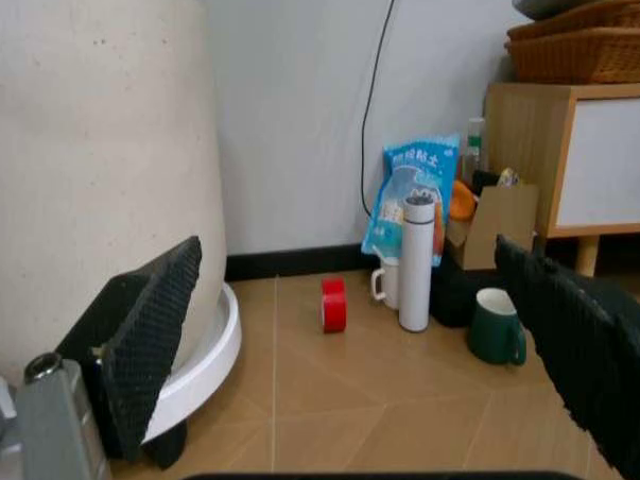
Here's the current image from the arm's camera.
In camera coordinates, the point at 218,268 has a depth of 22.2 inches.
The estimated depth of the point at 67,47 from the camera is 14.0 inches.
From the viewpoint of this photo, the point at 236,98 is 35.0 inches away.
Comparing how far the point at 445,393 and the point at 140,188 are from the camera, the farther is the point at 445,393.
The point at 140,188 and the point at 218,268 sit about 6.8 inches from each other.
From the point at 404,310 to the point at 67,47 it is 26.6 inches.
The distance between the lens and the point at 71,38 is 14.0 inches.
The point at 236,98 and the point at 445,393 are 28.0 inches apart.
